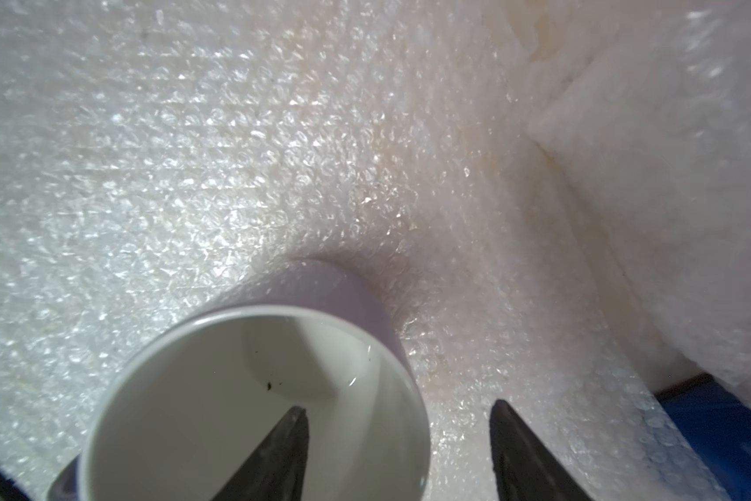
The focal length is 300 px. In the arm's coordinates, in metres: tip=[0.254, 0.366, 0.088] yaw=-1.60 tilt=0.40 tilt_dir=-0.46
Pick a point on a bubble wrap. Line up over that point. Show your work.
Bubble wrap: pixel (208, 139)
Spot straight below the gripper: (378, 334)
Gap right in the image ~ -0.082 m
Gap up in the image ~ 0.096 m
Image right, in the arm's axes = (cos(yaw), sin(yaw)) = (cos(-1.60), sin(-1.60)) = (-0.029, -1.000)
Image up, in the arm's axes = (-sin(yaw), cos(yaw)) = (1.000, -0.029)
Move = gap right * image right + gap up * image up = -0.082 * (-0.029, -1.000) + 0.096 * (1.000, -0.029) = (0.098, 0.079) m
Goal = tip + move = (0.254, 0.366) + (0.098, 0.079) = (0.352, 0.445) m
Distance to move = sqrt(0.098**2 + 0.079**2) = 0.126 m
Already lined up (within 0.02 m)? 0.126 >= 0.02, so no
